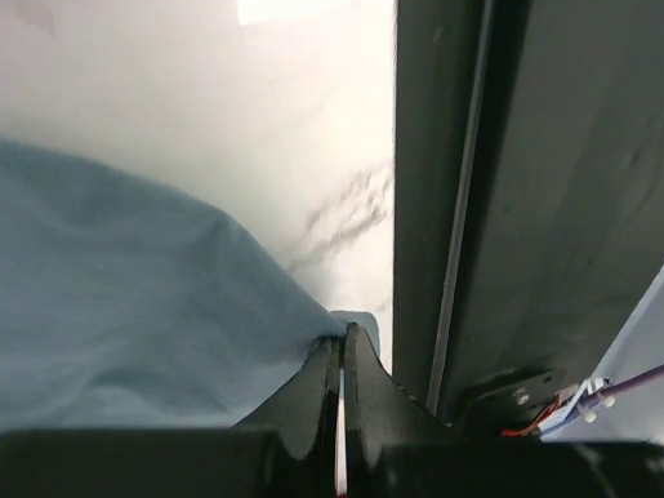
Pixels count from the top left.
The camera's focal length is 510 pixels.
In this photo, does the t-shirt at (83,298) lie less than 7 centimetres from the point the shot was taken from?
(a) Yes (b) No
(b) No
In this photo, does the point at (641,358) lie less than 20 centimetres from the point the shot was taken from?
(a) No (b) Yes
(a) No
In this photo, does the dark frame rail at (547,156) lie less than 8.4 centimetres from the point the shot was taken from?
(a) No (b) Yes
(a) No
